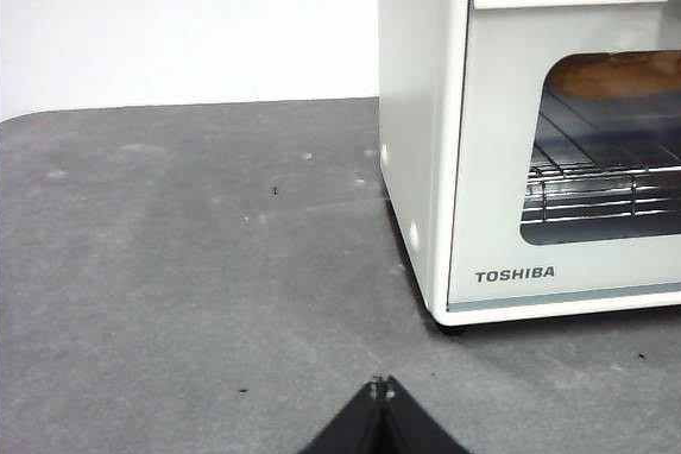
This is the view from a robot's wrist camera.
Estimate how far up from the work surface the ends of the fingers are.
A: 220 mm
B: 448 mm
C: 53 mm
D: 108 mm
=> D
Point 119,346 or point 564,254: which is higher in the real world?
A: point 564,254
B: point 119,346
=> A
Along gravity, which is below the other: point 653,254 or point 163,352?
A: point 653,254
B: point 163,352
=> B
